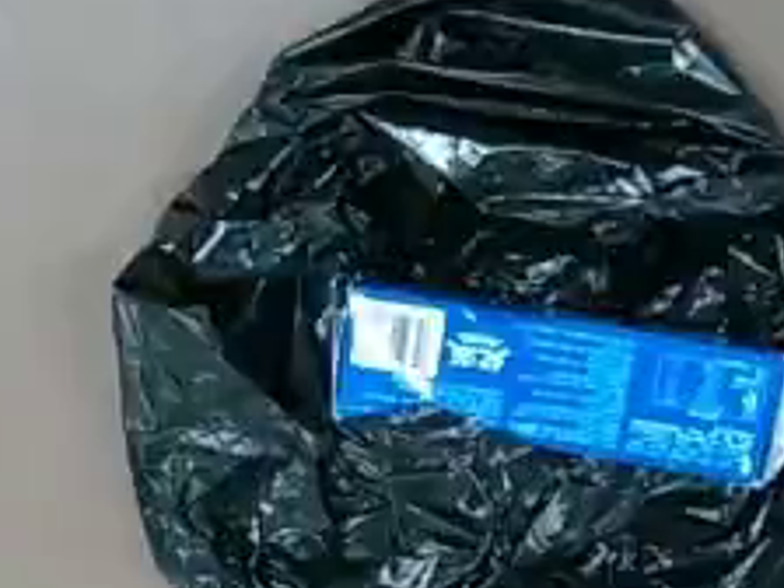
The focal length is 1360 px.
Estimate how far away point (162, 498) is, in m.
0.585
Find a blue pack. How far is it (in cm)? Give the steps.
Position in the image: (701, 407)
Opposite edges: (554, 451), (576, 316)
Apparent span = sqrt((576 - 554)^2 + (451 - 316)^2) = 137 px
Actual span ≈ 5.4 cm
Depth = focal length * actual span / apparent span = 1360 * 5.4 / 137 = 53.6 cm
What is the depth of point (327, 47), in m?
0.526
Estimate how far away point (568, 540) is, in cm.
61.0
